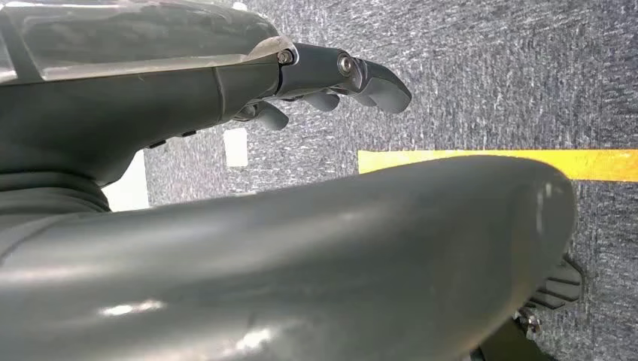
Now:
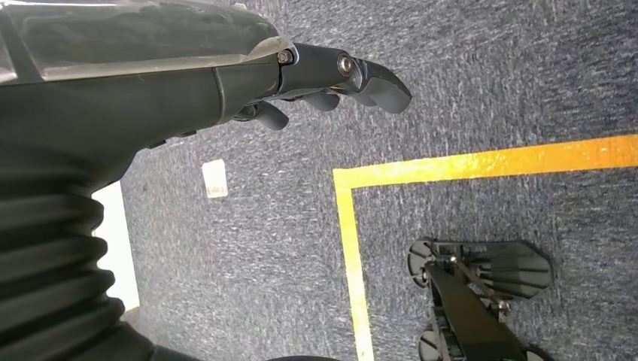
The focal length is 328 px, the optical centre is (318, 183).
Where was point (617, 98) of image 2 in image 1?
out of view
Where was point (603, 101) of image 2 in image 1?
out of view
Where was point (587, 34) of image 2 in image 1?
out of view
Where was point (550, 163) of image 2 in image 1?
[600, 170]
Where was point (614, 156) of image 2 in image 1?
out of view
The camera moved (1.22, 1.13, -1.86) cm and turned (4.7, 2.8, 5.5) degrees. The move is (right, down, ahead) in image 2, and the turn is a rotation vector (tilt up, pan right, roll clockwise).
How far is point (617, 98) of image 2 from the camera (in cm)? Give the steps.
Match in image 1: out of view, so can't triangulate
Estimated depth ≈ 34.9 cm
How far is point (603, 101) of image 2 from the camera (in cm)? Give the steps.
Match in image 1: out of view, so can't triangulate
Estimated depth ≈ 35.7 cm
